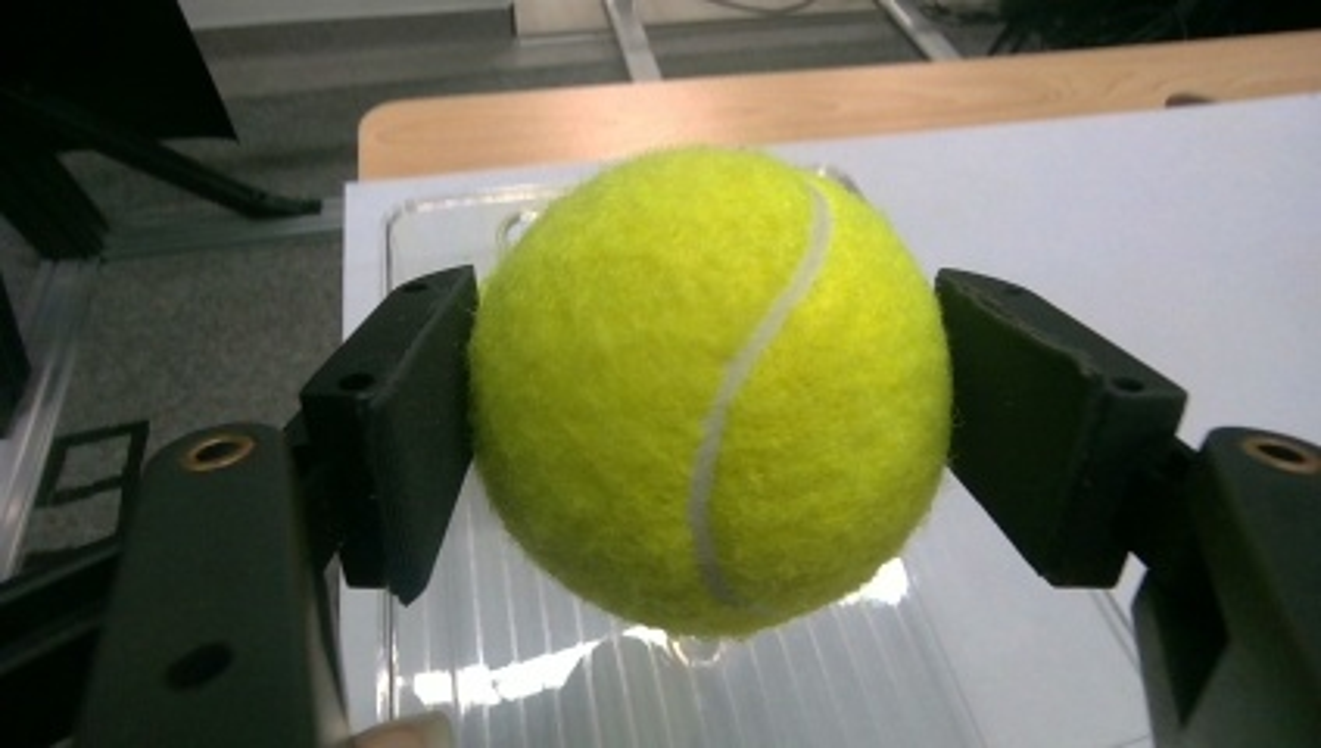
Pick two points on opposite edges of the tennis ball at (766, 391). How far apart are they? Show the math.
True span: about 6.5 cm
Edge pixels: (475, 391), (948, 391)
Span in the image = 948 - 475 = 473 px
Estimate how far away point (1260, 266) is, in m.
0.340
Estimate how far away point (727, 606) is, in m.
0.088
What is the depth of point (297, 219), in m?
1.238
